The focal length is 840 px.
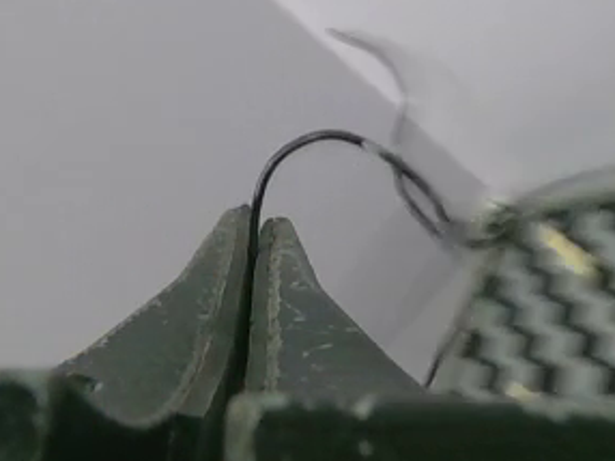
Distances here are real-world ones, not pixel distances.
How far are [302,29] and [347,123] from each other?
12.0cm

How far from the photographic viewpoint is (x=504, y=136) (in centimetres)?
99.4

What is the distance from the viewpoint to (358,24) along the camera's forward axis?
922 millimetres

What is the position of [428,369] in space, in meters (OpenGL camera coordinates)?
(0.136, -0.153, -0.972)

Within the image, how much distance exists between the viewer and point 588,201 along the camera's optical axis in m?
0.916

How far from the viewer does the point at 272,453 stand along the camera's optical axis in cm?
3.4

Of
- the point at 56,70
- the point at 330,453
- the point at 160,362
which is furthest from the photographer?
the point at 56,70

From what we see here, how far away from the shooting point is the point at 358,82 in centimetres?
98.3

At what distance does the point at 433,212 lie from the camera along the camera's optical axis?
101.8 cm

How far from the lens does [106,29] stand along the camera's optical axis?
79.5cm

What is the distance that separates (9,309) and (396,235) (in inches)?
17.59

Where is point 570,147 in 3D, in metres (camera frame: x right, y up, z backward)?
(0.303, 0.096, -0.968)

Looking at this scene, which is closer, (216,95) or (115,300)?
(115,300)

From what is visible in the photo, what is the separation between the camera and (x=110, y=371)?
8.1 cm

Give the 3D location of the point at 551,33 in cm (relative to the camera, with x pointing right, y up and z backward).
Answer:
(24.7, 19.9, -83.7)

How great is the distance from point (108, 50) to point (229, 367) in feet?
2.472

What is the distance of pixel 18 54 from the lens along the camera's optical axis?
2.417 feet

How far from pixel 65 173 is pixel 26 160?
3.7 centimetres

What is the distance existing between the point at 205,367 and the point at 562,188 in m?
0.982

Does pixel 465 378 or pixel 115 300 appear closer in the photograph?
pixel 115 300

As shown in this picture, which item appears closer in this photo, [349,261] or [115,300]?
[115,300]

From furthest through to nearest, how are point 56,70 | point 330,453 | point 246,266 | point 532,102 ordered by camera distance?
point 532,102 > point 56,70 > point 246,266 > point 330,453

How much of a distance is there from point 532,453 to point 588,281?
2.837 ft
